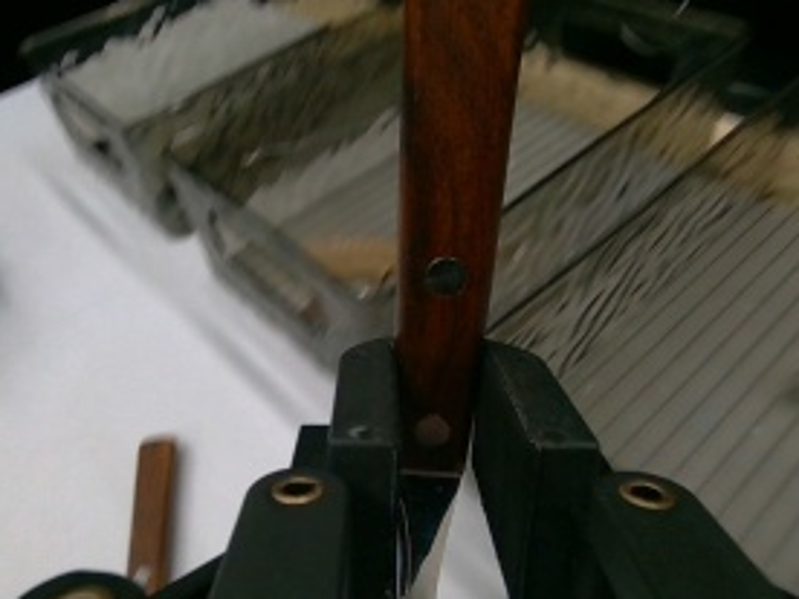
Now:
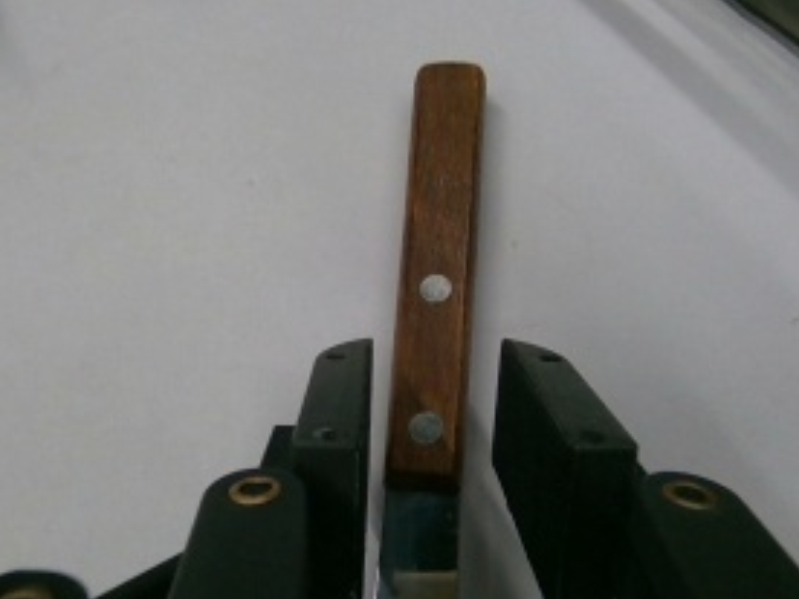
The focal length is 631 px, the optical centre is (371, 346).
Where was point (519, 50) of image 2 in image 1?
[204, 410]
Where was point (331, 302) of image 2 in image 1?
hidden
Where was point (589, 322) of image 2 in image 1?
hidden
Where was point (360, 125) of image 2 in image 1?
[116, 475]
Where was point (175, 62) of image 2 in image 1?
[10, 450]
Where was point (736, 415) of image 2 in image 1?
out of view
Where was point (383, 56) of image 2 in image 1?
[130, 427]
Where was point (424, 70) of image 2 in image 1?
[139, 446]
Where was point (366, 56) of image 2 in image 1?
[120, 428]
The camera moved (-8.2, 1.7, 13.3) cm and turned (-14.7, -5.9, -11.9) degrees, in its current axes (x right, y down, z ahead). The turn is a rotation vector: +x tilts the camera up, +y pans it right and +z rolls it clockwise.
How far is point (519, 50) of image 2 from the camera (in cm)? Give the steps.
In image 1: (204, 410)
Lens distortion: small
Corrected for the turn = (204, 410) rotated by (14.7, 5.9, 11.9) degrees = (277, 219)
Parallax in x = 277 - 519 = -242 px
Pixels from centre = 277 - 371 = -94 px
Depth = (focal length * move right - pixels from centre * move ahead) / parallax = (631 * (-8.2) - (-94) * 13.3) / (-242) = (-5174.2 - (-1250.2)) / (-242) = -3924 / (-242) = 16.2 cm
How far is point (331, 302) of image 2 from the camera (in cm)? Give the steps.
In image 1: hidden, so can't triangulate
Depth by eye: about 13.2 cm
